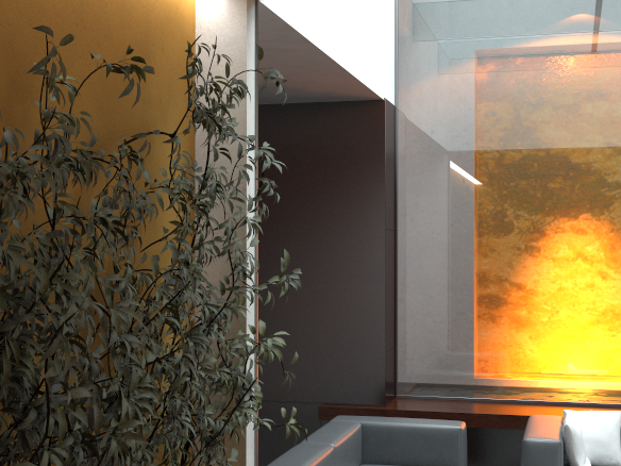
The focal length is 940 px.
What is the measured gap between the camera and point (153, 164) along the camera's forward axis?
393 centimetres

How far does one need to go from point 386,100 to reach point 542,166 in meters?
1.36

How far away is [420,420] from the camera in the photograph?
6.36m

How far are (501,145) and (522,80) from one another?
543mm

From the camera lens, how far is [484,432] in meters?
7.13

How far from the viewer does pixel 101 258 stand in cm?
307

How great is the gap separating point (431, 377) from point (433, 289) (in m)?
0.72

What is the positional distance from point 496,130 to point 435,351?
1866 mm

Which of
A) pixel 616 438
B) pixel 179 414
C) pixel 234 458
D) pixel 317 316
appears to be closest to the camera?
pixel 179 414

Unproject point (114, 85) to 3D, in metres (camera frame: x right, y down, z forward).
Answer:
(-0.74, -0.56, 3.60)

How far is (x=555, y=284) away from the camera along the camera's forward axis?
7461 millimetres

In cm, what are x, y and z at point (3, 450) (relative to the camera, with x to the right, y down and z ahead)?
(-78, 55, 241)

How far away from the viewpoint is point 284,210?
7577 mm

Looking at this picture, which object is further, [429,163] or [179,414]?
[429,163]

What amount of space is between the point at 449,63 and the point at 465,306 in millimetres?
1995

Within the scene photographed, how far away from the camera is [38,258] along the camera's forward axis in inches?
98.9

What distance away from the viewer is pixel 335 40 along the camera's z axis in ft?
19.3

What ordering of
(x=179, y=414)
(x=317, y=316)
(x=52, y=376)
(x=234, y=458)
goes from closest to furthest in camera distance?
1. (x=52, y=376)
2. (x=179, y=414)
3. (x=234, y=458)
4. (x=317, y=316)

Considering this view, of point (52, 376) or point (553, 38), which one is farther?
point (553, 38)

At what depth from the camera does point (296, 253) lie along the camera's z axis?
24.8 ft

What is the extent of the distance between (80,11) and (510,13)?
16.3 ft

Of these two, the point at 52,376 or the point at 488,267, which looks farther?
the point at 488,267

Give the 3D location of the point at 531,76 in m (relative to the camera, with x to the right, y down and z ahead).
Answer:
(1.77, -1.26, 7.54)
